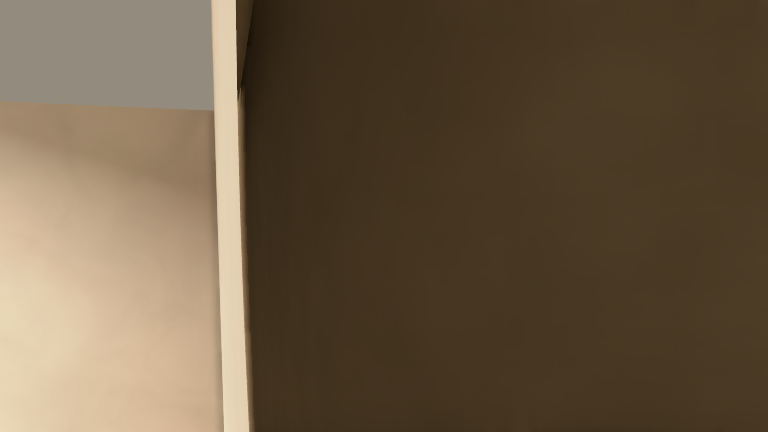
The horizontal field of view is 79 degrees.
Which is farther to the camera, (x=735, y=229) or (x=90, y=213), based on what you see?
(x=90, y=213)

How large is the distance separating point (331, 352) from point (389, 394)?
165mm

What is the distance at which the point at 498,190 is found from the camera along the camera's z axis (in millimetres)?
177

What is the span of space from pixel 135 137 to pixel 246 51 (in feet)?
2.939

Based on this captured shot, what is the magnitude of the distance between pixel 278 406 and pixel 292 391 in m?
0.221

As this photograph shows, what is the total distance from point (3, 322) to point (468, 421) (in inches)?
89.71

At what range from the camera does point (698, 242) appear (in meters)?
0.104

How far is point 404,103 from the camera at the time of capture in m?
0.262

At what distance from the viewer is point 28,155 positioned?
189.9cm

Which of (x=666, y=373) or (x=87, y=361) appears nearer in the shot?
(x=666, y=373)

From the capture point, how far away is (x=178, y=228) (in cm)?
207.6

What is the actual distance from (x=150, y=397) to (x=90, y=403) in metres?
0.224

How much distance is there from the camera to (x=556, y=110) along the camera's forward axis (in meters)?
0.146

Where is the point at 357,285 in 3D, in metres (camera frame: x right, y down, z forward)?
(-0.021, 0.054, 0.362)

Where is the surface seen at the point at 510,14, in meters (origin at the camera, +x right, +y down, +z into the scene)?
(0.045, -0.072, 0.167)

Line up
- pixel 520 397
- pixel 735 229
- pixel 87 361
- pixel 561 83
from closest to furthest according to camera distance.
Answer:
1. pixel 735 229
2. pixel 561 83
3. pixel 520 397
4. pixel 87 361

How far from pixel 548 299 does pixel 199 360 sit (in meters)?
2.207

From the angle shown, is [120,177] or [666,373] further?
[120,177]

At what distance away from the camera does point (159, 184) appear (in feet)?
6.750

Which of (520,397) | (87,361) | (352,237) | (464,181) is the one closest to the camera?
(520,397)

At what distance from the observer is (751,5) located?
93 mm

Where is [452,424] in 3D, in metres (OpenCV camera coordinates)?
(0.032, 0.098, 0.219)

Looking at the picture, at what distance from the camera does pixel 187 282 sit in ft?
6.820
